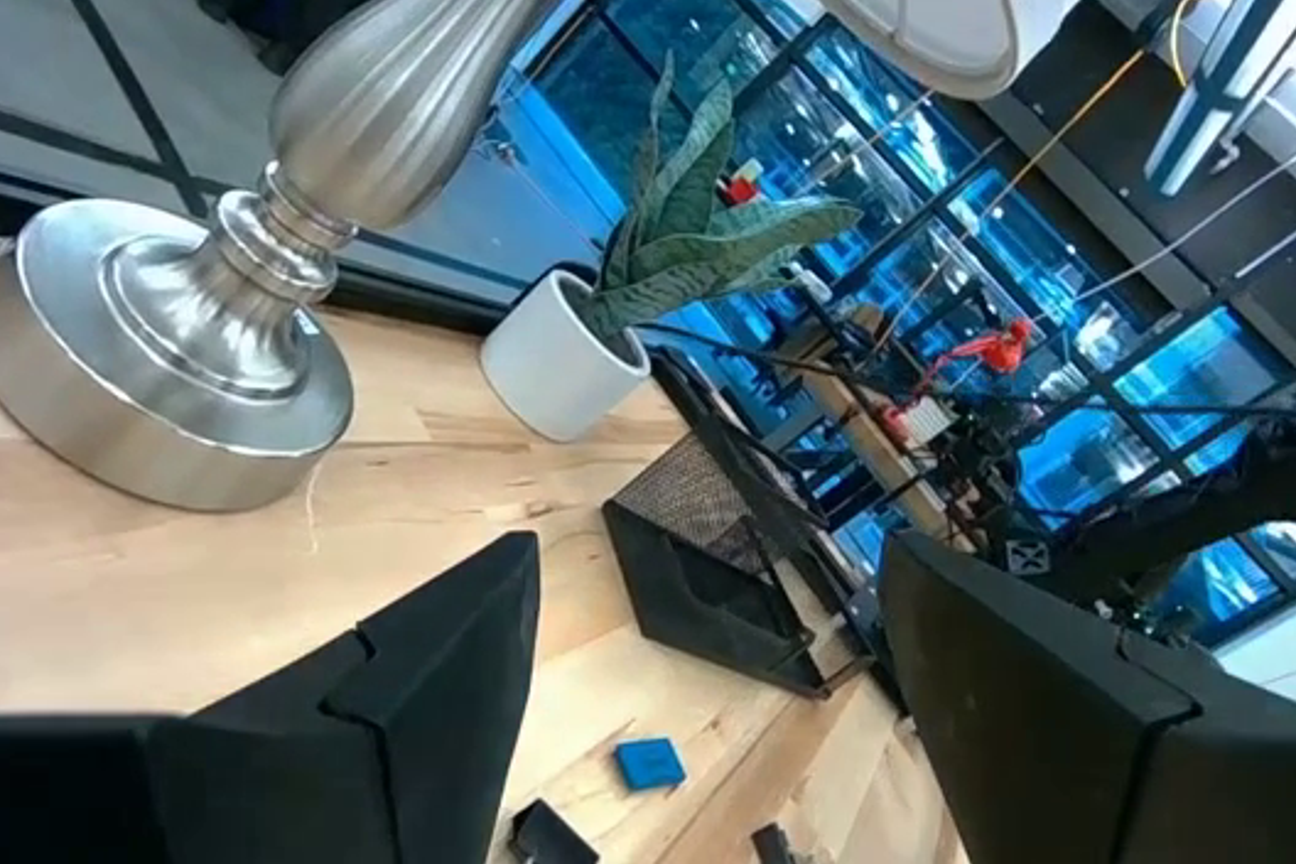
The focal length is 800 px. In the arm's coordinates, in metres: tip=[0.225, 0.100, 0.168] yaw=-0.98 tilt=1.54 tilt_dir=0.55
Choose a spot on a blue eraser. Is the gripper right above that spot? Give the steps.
Blue eraser: pixel (646, 757)
Where the gripper would land: below the image
Gap right in the image ≈ 0.159 m
Gap up in the image ≈ 0.193 m
Image right, in the arm's axes = (cos(yaw), sin(yaw)) = (cos(-0.98), sin(-0.98)) = (0.557, -0.830)
Image up, in the arm's axes = (-sin(yaw), cos(yaw)) = (0.830, 0.557)
Move = gap right · image right + gap up · image up = 0.159 · (0.557, -0.830) + 0.193 · (0.830, 0.557) = (0.249, -0.024) m
Goal = tip + move = (0.225, 0.100) + (0.249, -0.024) = (0.474, 0.076) m
Distance to move = √(0.249² + (-0.024)²) = 0.250 m
Lined up (within 0.02 m)? 0.250 ≥ 0.02, so no
